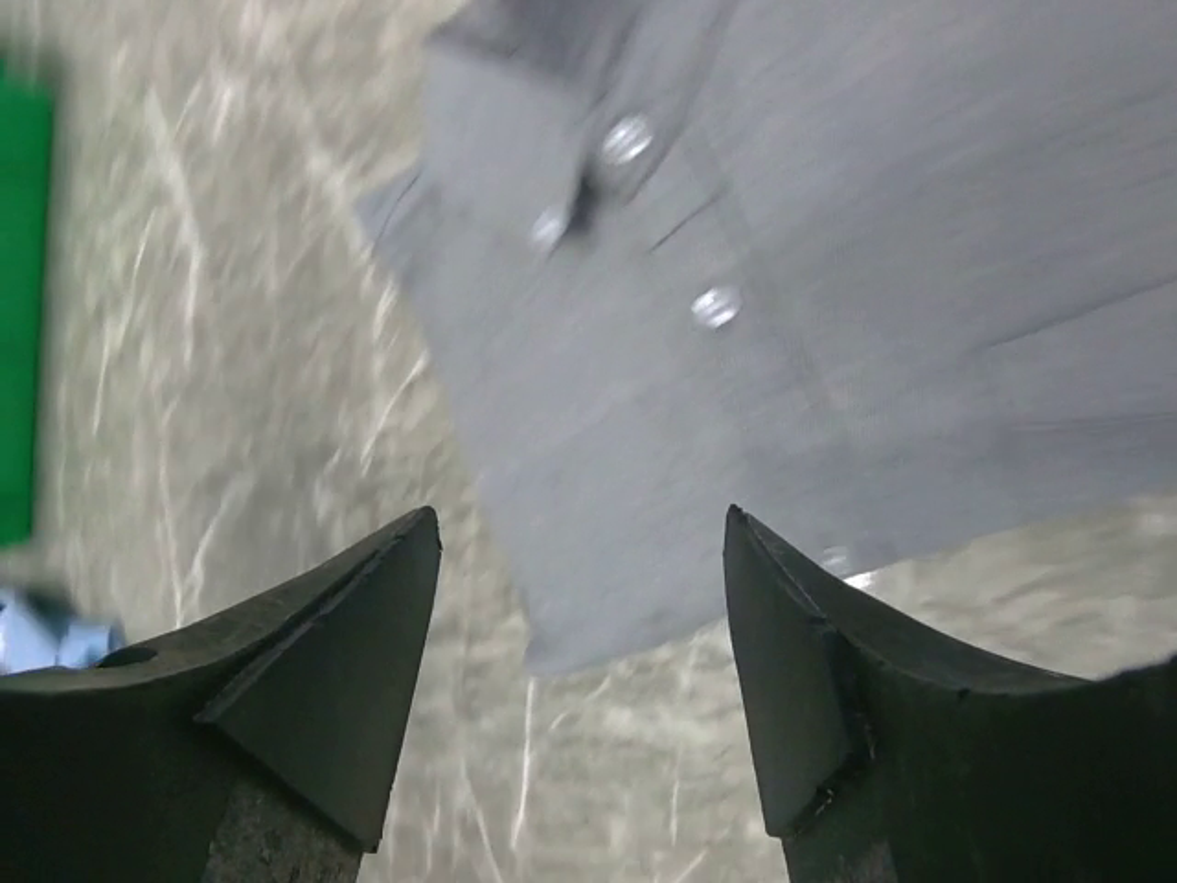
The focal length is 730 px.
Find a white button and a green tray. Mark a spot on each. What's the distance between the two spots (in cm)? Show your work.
White button: pixel (712, 308), depth ≈ 22.6 cm
Green tray: pixel (22, 308), depth ≈ 48.5 cm
Offset in the image plane ≈ 43.1 cm
Depth offset = 48.5 − 22.6 = 25.9 cm
Total distance = √(offset in the image plane² + depth offset²) = √(43.1² + 25.9²) = 50.3 cm
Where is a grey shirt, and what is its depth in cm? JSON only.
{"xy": [822, 265], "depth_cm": 20.6}
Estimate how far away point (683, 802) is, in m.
0.301
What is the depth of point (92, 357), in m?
0.476
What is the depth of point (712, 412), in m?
0.229
